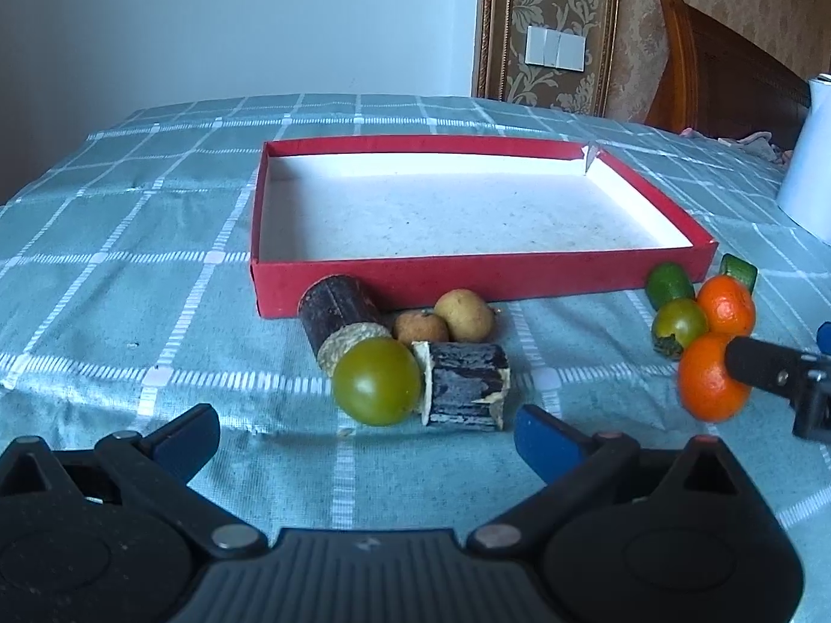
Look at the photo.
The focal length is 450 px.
- Is the round green tomato @ (375, 383) small enough across to fit a 5 centimeters opening?
- Yes.
- How wide is the bigger sugarcane chunk @ (465, 378) where the fingers would close on it? Round it.
- Roughly 3 centimeters.
- Work out how far the round green tomato @ (375, 383) is from the green round fruit @ (679, 323). Round it.
- The distance is about 16 centimeters.
